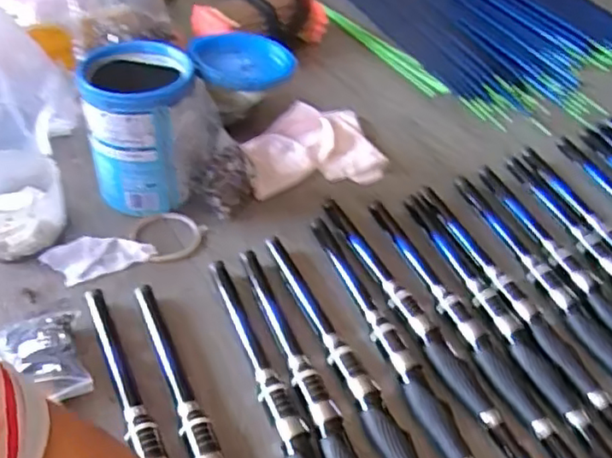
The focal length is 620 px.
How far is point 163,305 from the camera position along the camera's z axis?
675 millimetres

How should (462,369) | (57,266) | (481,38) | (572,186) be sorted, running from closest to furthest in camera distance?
(462,369) < (57,266) < (572,186) < (481,38)

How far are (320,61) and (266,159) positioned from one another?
0.33m

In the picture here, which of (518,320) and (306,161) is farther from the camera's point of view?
(306,161)

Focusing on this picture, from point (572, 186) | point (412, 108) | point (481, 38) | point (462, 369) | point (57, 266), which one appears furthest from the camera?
point (481, 38)

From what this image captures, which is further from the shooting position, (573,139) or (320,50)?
(320,50)

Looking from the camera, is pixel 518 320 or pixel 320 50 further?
pixel 320 50

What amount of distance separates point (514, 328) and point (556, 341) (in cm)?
4.4

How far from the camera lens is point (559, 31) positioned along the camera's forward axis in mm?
1204

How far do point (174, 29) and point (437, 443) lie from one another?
2.481 ft

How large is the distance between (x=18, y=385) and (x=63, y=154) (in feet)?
1.95

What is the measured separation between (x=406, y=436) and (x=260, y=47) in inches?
20.07

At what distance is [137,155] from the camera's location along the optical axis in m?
0.71

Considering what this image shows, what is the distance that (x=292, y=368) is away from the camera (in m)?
0.60

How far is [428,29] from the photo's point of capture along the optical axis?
1196mm

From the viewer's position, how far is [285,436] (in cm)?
54.7

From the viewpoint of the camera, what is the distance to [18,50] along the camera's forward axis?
0.79 metres

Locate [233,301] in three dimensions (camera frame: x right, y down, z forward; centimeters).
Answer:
(-8.0, 8.0, 68.2)

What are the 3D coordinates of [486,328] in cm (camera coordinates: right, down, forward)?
(19.0, 10.5, 64.6)

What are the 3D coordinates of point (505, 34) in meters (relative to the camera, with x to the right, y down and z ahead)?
(0.382, -0.372, 1.178)

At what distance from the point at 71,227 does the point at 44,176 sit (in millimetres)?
75

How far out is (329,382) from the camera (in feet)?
2.02

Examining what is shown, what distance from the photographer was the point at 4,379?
32.1 cm
